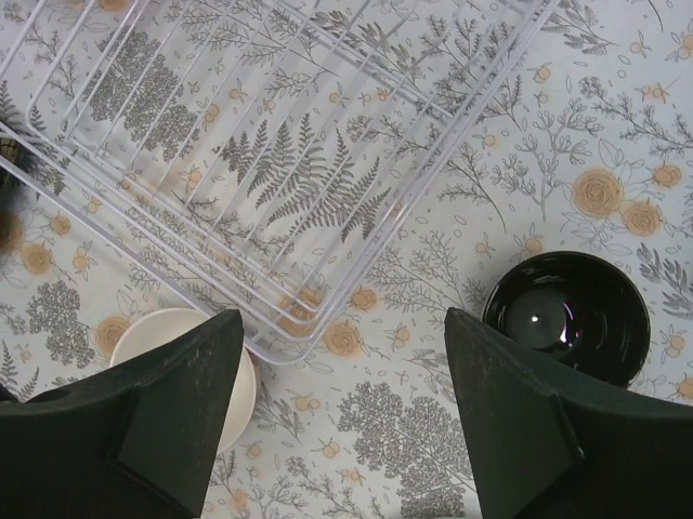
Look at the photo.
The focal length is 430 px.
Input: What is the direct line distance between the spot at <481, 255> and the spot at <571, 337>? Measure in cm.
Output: 9.4
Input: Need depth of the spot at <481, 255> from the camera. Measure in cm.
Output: 35.3
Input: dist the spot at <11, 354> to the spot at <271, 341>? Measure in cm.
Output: 25.0
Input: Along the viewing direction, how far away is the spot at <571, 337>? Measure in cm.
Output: 33.3
